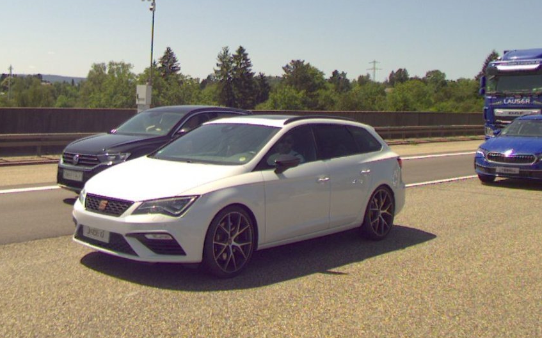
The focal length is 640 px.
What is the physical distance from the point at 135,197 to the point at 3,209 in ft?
13.8

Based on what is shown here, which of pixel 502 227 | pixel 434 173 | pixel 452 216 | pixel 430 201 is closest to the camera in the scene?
pixel 502 227

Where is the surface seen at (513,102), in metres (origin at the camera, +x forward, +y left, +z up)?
(25.21, -8.67, 2.43)

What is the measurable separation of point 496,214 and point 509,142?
14.7ft

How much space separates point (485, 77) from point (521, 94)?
157cm

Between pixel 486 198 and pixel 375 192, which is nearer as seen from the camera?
pixel 375 192

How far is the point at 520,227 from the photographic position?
8.99 meters

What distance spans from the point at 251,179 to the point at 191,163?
61cm

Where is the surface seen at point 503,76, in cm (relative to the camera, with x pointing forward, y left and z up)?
(2667, -887, 352)

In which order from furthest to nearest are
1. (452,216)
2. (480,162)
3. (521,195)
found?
1. (480,162)
2. (521,195)
3. (452,216)

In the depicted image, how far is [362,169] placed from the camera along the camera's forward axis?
24.6 feet

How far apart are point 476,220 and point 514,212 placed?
1.23m

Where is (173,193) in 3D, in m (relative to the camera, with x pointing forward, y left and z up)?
(5.53, 0.86, -0.21)

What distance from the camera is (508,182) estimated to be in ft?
47.8

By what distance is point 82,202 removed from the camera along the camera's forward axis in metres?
5.96

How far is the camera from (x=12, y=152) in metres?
16.9

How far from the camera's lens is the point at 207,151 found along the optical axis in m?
7.74

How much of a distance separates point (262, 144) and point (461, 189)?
748 cm

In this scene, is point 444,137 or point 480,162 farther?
point 444,137

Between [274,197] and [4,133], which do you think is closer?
[274,197]

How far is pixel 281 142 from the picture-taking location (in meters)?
7.01

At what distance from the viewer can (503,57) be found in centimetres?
2579

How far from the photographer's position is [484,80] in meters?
26.2
